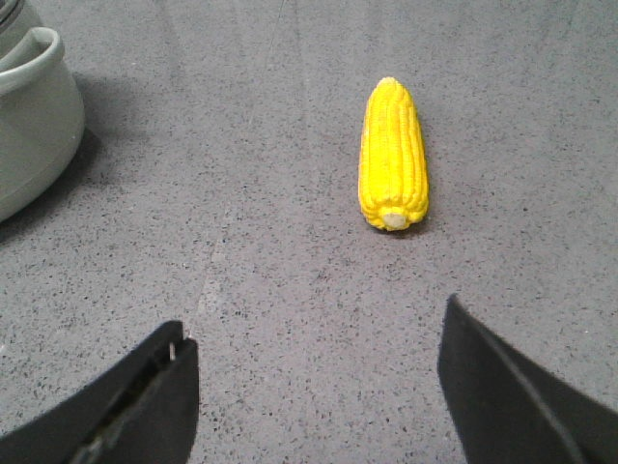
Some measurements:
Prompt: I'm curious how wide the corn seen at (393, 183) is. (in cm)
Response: about 4.8 cm

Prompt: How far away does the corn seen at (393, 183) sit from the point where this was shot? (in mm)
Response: about 338 mm

